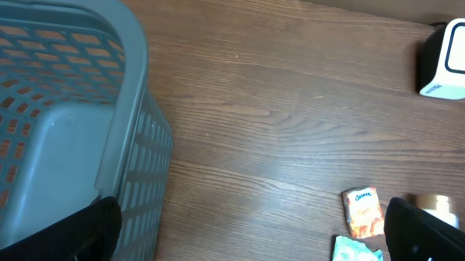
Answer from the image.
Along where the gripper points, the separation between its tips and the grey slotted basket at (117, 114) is 3.4 in.
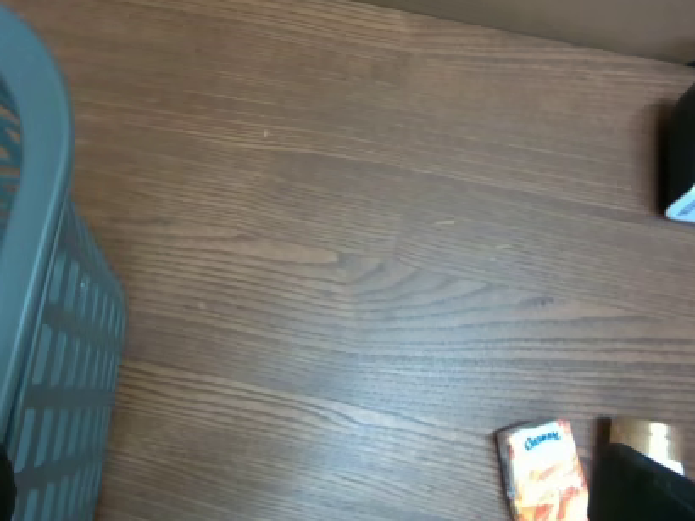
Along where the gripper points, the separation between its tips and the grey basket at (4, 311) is 3.0 in.
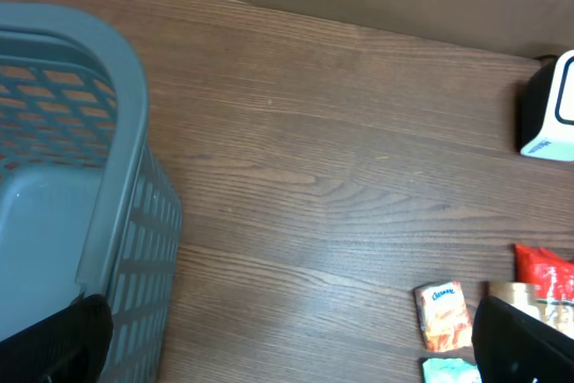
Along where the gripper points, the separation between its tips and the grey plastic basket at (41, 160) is 12.4 in.
